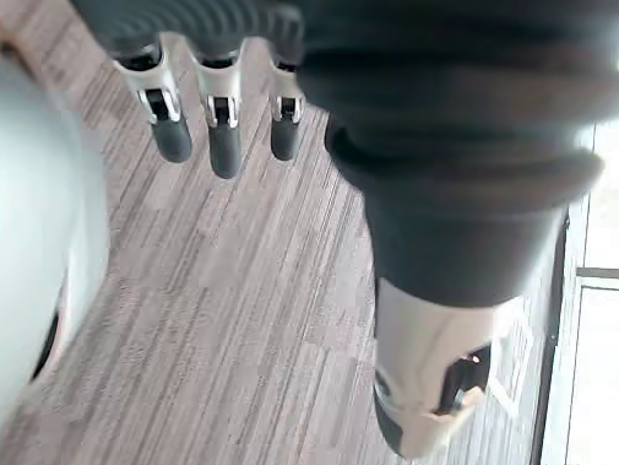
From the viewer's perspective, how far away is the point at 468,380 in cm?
10.8

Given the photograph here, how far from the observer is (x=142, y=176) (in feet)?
1.94

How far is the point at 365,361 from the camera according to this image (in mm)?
986

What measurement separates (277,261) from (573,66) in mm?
750

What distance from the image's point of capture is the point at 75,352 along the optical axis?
1.706ft

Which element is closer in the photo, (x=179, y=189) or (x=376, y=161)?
(x=376, y=161)

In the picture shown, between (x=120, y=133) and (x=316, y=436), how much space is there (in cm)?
76.4

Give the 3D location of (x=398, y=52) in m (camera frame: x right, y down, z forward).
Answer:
(0.012, -0.025, 0.053)

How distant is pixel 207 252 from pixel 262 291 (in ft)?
0.50

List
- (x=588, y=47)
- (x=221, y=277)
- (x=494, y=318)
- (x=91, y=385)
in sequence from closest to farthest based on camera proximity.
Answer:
(x=588, y=47), (x=494, y=318), (x=91, y=385), (x=221, y=277)

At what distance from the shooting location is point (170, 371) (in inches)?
24.49

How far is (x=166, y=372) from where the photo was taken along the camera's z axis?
0.62m

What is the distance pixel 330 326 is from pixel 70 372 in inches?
21.64

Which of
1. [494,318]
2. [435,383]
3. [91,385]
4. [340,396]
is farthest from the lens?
[340,396]

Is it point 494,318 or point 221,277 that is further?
point 221,277

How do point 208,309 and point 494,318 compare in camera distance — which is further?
point 208,309

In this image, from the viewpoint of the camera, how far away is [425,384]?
112 millimetres

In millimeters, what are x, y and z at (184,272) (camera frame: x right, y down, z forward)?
(-223, 71, 641)

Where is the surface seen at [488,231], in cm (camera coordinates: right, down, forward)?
(2.9, 0.0, 6.3)

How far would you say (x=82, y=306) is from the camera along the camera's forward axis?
0.536 ft

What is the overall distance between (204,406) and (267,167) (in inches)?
18.98

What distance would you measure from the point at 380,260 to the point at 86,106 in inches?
23.65

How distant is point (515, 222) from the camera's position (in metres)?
0.06
